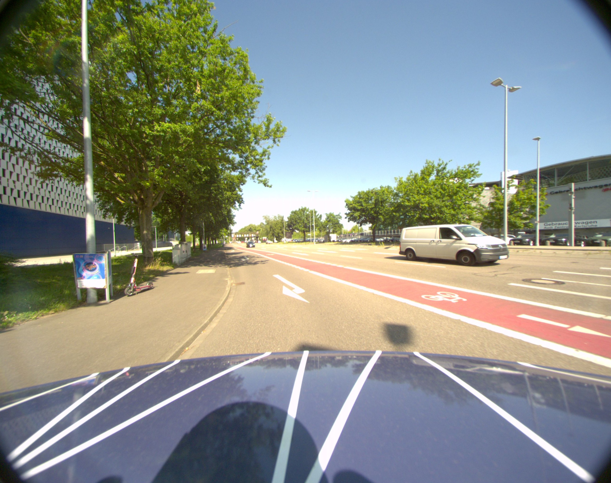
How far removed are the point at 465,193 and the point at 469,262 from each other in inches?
1029

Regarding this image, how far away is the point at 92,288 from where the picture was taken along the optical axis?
17.3 feet

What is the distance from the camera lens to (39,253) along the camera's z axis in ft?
71.9

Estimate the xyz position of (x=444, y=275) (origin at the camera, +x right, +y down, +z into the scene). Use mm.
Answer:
(5356, 1235, 8359)

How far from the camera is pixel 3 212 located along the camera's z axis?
18.5m

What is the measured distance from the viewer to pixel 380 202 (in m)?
39.8

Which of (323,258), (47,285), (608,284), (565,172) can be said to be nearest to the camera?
(608,284)

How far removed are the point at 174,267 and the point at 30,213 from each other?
66.8 feet

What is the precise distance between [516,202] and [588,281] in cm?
2188

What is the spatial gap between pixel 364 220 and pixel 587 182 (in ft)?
103

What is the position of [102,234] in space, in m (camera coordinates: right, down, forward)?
(-31.82, -1.41, 33.48)

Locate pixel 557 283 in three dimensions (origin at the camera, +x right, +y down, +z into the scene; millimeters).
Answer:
(7612, 1191, 6506)

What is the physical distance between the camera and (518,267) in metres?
9.32

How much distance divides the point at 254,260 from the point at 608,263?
65.6 feet

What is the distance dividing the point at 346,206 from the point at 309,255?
2501cm

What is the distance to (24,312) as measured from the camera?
4.78 meters

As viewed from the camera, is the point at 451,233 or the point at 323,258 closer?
the point at 451,233

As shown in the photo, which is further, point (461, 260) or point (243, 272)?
point (243, 272)

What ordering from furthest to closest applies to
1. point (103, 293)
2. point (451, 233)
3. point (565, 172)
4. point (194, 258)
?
point (565, 172) → point (194, 258) → point (451, 233) → point (103, 293)

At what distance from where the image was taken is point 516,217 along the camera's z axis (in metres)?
23.0

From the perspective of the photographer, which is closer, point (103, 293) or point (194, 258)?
point (103, 293)

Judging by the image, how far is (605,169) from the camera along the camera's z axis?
33.1 m

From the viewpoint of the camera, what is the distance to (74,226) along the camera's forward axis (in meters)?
27.1
